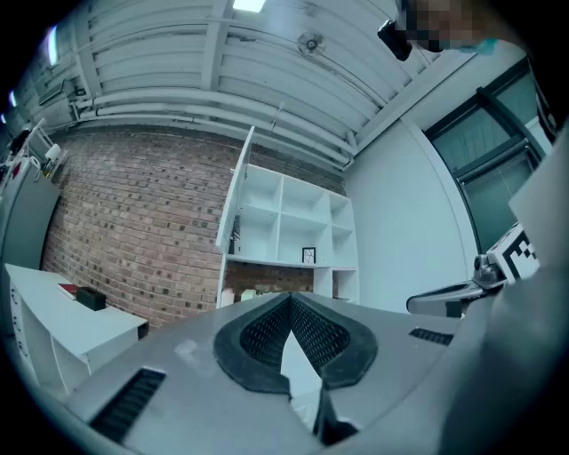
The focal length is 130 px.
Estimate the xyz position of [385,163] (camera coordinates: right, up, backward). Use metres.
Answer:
(1.055, 0.695, -1.180)

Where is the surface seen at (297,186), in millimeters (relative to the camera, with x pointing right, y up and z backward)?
(79, 331, -1052)

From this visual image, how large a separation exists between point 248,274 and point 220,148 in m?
1.218

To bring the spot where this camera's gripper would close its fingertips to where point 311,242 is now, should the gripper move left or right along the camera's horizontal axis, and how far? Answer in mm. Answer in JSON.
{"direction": "right", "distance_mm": 200}

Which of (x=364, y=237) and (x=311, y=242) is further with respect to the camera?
(x=364, y=237)

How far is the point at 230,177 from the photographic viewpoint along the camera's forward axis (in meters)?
1.110

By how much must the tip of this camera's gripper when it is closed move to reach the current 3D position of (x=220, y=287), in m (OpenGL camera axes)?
(-0.335, -0.244, -0.478)

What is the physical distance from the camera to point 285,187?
1082 millimetres

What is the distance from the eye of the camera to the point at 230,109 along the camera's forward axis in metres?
1.100

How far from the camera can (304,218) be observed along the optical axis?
0.921 meters

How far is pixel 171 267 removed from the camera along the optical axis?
72.4 cm

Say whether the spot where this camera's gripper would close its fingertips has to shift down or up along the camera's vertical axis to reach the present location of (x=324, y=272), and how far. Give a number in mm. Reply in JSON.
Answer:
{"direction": "down", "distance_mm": 280}

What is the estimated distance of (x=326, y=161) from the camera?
5.042ft

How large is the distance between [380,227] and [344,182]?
2.866 feet

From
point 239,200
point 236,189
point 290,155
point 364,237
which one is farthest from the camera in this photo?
point 290,155

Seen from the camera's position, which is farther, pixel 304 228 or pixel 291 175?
pixel 291 175

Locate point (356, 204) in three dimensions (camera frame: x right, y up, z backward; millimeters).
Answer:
(838, 271, -1508)

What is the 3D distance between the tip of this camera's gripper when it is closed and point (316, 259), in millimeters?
974

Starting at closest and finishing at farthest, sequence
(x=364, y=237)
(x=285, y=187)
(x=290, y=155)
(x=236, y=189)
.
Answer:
(x=236, y=189) → (x=285, y=187) → (x=364, y=237) → (x=290, y=155)

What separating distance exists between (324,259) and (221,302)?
72.0 centimetres

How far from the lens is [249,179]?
99.3cm

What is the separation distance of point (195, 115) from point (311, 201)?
4.893 ft

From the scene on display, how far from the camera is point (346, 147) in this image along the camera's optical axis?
50.58 inches

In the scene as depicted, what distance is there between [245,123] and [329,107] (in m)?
0.958

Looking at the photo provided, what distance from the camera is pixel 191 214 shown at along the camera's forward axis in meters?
0.885

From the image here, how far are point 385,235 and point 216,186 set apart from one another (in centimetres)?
158.7
